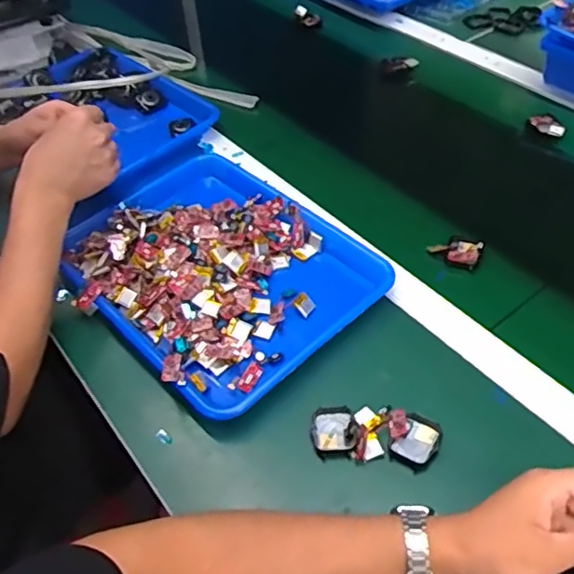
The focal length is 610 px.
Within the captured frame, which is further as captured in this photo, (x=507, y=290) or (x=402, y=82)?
(x=402, y=82)

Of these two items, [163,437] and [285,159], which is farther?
[285,159]

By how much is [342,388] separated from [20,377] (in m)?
0.30

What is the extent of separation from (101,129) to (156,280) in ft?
0.55

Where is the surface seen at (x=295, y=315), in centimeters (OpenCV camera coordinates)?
(0.9, 2.9, 61.1)

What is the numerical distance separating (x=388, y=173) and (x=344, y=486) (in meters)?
0.63

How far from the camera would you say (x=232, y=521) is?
1.411 ft

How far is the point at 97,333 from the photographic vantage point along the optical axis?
2.131 ft

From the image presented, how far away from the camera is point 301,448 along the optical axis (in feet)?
1.72

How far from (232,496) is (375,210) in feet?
2.15

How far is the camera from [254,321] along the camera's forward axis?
615 mm

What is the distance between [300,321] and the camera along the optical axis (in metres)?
0.61

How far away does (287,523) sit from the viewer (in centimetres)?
43.2

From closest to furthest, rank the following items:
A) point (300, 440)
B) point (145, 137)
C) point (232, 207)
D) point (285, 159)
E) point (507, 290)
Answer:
1. point (300, 440)
2. point (507, 290)
3. point (232, 207)
4. point (145, 137)
5. point (285, 159)

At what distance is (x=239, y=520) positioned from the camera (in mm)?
431

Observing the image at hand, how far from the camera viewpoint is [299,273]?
661 millimetres

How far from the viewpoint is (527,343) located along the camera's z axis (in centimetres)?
59.1

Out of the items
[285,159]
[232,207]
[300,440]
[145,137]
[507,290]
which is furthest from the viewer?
[285,159]

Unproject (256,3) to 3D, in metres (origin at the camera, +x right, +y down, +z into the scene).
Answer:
(-0.057, -0.539, 1.152)

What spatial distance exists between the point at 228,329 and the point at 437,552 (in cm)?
27.8

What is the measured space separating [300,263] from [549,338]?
26.4cm

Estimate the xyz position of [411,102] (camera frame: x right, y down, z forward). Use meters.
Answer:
(0.194, -0.288, 0.949)
